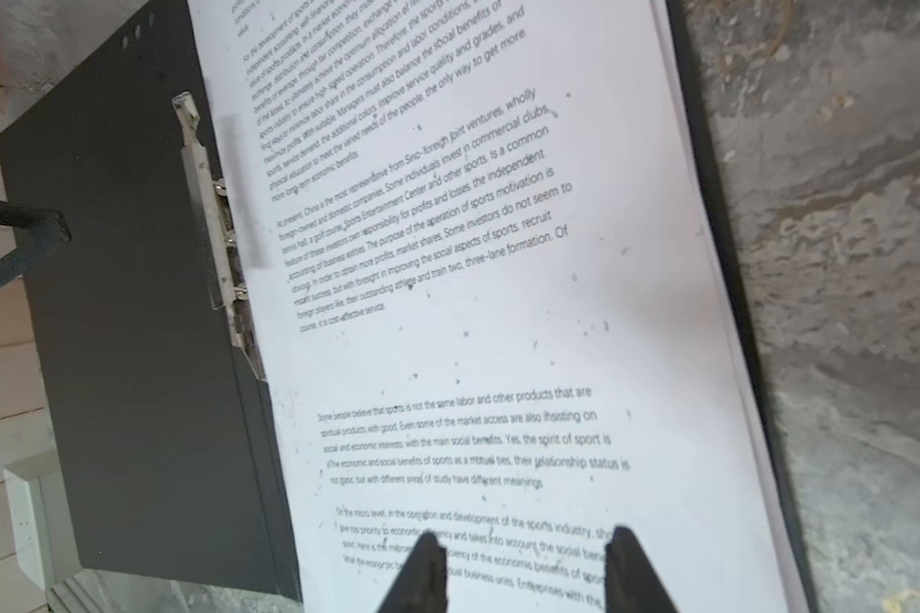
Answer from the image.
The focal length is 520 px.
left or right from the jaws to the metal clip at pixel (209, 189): Left.
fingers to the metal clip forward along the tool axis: 0.187 m.
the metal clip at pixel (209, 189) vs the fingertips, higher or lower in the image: Higher.
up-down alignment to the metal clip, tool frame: Up by 0.003 m.
